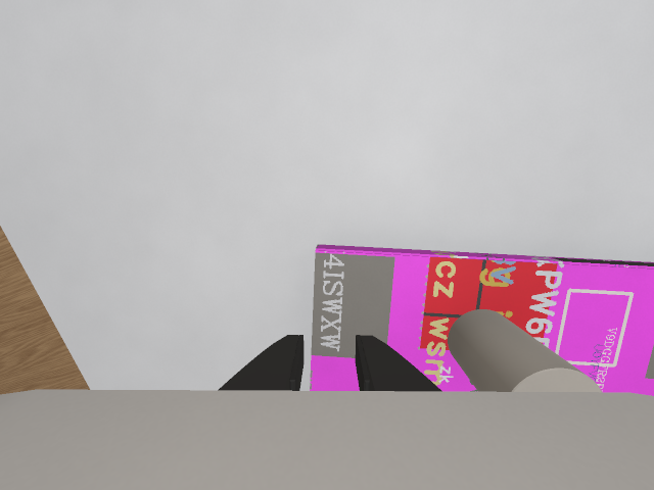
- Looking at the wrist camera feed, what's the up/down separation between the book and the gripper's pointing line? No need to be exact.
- up by 2 centimeters
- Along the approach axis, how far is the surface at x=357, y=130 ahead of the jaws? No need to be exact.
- 4 centimeters
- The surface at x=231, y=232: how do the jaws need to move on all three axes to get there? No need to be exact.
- left by 5 centimeters / up by 4 centimeters / forward by 4 centimeters
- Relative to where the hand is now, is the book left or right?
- right
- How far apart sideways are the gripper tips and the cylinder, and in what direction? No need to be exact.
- right by 6 centimeters
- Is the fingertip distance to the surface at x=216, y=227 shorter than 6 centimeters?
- nope
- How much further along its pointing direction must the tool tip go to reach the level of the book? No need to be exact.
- 2 centimeters
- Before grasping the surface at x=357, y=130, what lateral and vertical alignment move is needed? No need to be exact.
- right by 1 centimeter / up by 9 centimeters
